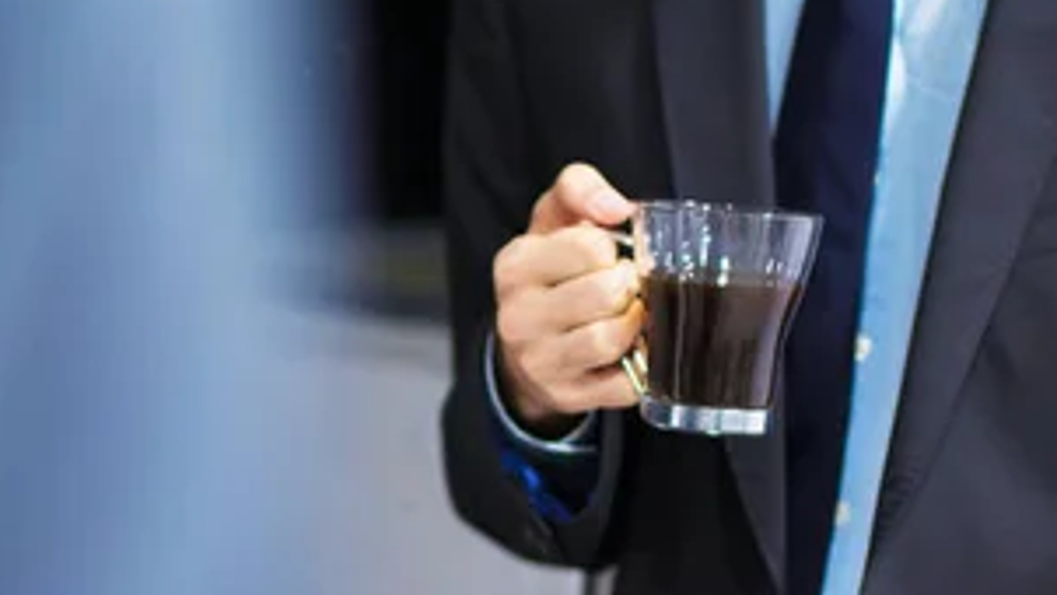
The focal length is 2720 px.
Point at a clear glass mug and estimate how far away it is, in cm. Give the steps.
Position in the image: (715, 313)
Edge pixels: (694, 432), (733, 208)
Size in the image = √((733 − 694)² + (432 − 208)²) = 227 px
Real size ≈ 9.4 cm
Distance from the camera = focal length × real size ÷ size in the image = 2720 × 9.4 ÷ 227 = 112.6 cm
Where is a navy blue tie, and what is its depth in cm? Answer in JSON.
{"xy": [831, 194], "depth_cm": 123.9}
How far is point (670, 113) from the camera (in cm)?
126.0
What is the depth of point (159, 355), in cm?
72.7
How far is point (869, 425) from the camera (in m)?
1.240
